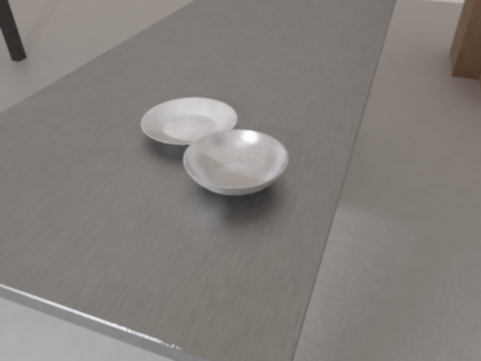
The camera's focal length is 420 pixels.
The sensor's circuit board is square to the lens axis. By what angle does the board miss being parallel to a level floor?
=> ~53°
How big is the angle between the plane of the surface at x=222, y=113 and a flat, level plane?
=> ~28°
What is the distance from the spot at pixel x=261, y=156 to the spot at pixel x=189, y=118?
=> ~20.1 cm
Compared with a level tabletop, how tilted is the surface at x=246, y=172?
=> ~0°
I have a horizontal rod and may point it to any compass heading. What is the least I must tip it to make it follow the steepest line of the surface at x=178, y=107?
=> ~29°
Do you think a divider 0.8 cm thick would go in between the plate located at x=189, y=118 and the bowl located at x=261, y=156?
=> yes
